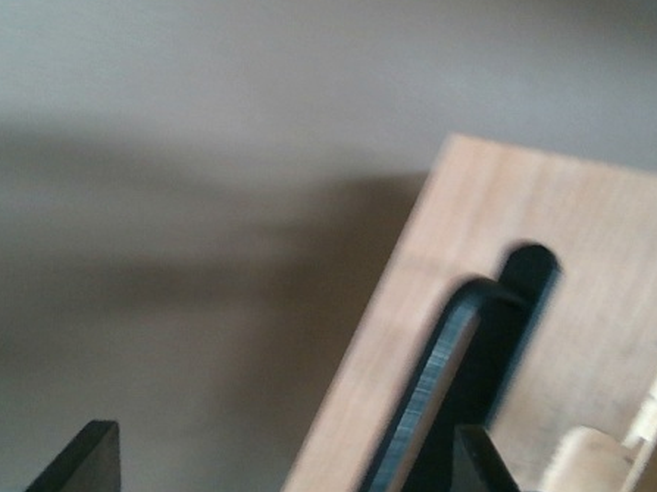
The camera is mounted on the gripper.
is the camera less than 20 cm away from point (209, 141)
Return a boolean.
false

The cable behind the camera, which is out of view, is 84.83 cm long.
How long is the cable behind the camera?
The cable behind the camera is 84.83 cm long.

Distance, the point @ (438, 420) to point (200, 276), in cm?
28.0

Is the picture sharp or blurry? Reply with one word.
Blurry

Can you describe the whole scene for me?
A pale wooden board or block with a dark, rounded slot-like or bar-like feature sits on a smooth grey surface. Soft shadows fall across the surface to the left of the wood. Dark finger-like parts, probably the gripper's, show at the bottom edge, and a small pale object is at the lower right.

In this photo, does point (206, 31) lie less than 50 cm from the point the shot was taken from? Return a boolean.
true

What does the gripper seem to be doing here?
It seems to be working close to a wooden object, but the exact task isn't clear from this one photo.

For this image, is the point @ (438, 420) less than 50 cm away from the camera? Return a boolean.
true

